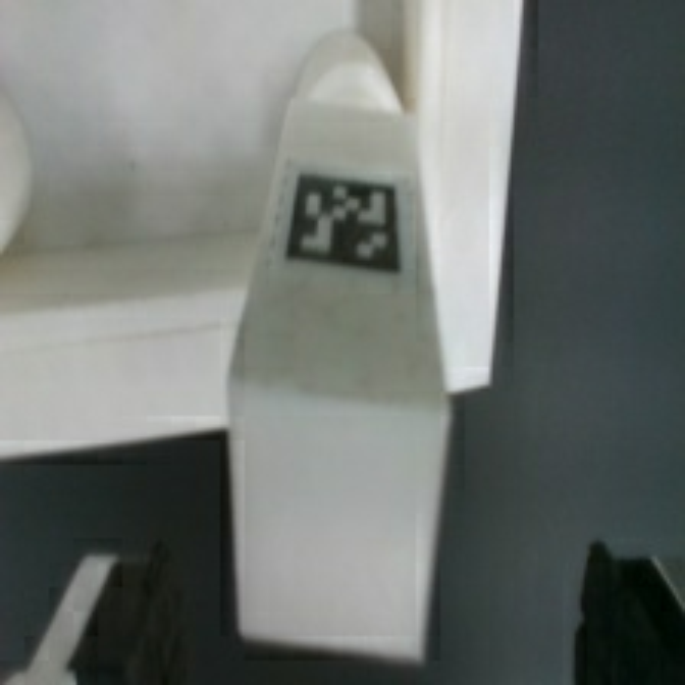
The camera's distance to the white blocky plastic leg located at [337, 402] comes out to seven centimetres.
The breadth of the white blocky plastic leg located at [337, 402] is about three centimetres.
